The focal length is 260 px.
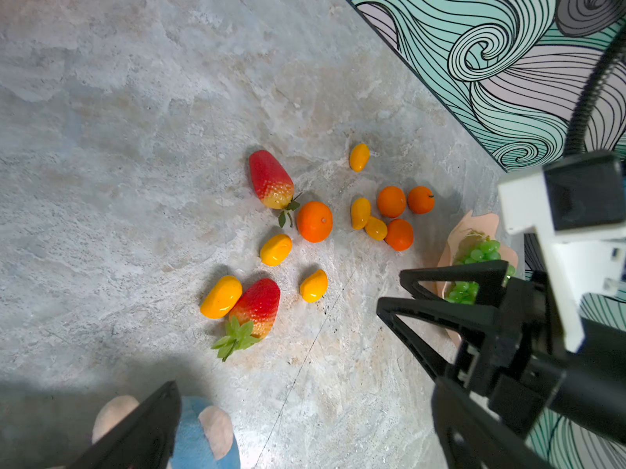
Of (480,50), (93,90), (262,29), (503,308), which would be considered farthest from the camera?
(480,50)

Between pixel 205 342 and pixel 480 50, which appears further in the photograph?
pixel 480 50

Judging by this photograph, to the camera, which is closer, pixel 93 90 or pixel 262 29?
pixel 93 90

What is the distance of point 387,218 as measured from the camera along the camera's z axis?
39.7cm

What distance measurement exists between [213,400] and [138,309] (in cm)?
10.0

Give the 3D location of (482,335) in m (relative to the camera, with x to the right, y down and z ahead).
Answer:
(0.096, 0.054, 0.151)

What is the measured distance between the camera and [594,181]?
0.401ft

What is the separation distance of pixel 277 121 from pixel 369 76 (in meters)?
0.201

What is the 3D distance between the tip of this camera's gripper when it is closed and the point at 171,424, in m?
0.046

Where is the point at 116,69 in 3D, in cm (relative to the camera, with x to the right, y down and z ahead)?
(-16.6, -13.0, 22.0)

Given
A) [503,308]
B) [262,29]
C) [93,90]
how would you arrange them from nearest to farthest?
[503,308], [93,90], [262,29]

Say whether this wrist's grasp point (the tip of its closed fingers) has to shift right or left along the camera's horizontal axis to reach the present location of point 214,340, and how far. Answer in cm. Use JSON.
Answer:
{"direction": "left", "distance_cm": 8.8}

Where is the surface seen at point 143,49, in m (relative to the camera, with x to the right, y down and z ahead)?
(-0.152, -0.155, 0.234)

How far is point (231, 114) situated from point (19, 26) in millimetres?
156

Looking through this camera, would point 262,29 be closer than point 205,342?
No

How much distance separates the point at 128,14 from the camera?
23.1 centimetres

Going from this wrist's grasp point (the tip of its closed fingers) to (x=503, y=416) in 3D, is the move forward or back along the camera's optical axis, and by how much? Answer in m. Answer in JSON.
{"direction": "forward", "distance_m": 0.050}

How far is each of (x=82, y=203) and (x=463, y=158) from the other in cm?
63.1

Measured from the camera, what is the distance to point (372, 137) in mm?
403

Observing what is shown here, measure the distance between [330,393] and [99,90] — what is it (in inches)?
13.92

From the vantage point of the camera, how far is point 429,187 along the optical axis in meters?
0.479

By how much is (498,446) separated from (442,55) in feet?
1.976

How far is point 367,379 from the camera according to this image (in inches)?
13.23

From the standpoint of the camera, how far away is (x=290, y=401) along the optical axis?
272mm

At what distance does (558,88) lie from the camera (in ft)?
1.705

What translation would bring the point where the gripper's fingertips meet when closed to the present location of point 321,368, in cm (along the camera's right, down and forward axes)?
(1.1, 9.2, 20.4)

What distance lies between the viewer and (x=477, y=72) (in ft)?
1.716
